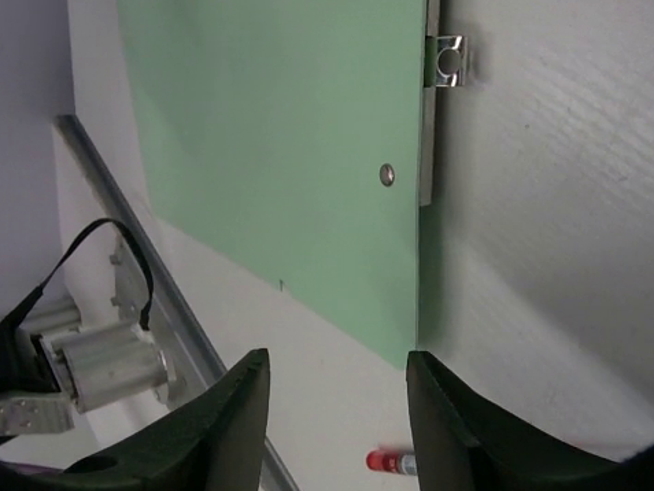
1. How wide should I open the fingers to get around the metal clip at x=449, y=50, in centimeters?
1.3 cm
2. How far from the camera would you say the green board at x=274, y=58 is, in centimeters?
23.9 cm
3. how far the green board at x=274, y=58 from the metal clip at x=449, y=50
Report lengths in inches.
4.3 in
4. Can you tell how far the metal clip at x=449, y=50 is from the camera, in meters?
0.155 m
